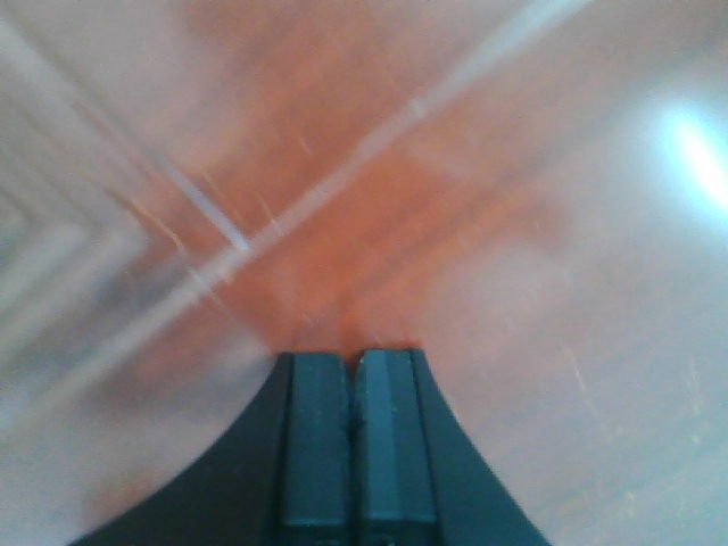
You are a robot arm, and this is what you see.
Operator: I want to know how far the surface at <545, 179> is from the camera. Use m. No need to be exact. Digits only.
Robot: 0.10
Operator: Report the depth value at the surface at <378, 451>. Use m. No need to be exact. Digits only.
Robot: 0.08
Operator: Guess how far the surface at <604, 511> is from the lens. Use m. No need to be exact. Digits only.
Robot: 0.14
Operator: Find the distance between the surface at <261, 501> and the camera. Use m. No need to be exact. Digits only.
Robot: 0.07
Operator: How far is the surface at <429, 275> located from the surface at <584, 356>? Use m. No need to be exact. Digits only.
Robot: 0.04
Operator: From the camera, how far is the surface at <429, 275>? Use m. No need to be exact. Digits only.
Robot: 0.11
